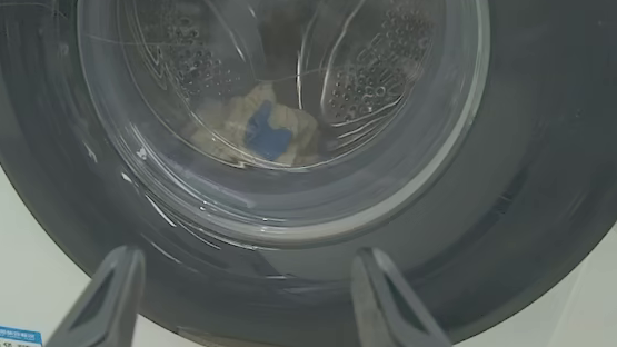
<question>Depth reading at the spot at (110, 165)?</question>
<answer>0.460 meters</answer>
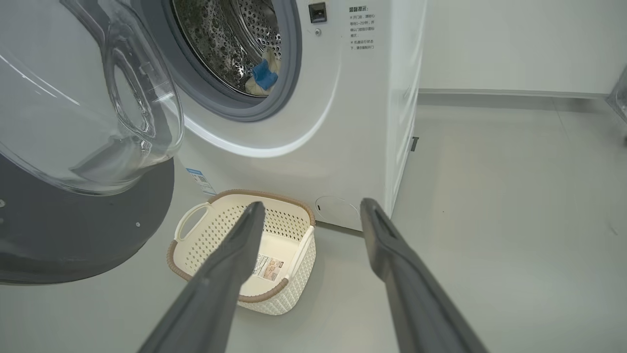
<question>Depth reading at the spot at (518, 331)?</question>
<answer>0.398 meters</answer>
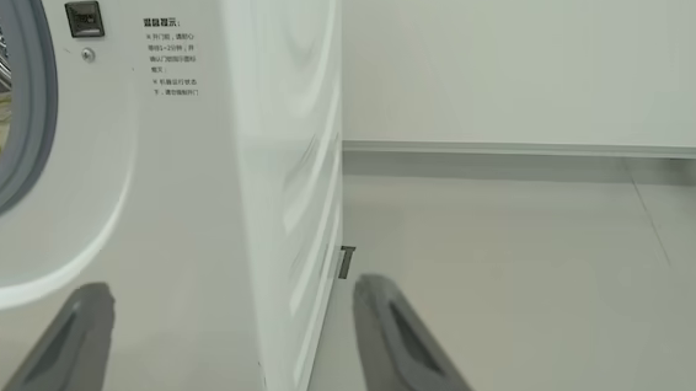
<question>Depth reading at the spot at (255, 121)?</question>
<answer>0.401 meters</answer>
